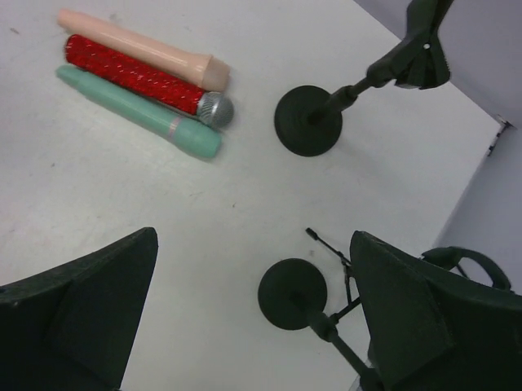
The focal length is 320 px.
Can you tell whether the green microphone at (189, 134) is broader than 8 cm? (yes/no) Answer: no
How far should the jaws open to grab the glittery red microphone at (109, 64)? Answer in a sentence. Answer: To grasp the glittery red microphone at (109, 64), the gripper must open about 3.9 cm.
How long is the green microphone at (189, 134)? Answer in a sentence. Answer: The length of the green microphone at (189, 134) is about 23.7 cm.
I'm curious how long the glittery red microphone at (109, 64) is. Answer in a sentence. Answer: The true length of the glittery red microphone at (109, 64), not its pixel size, is 23.1 cm.
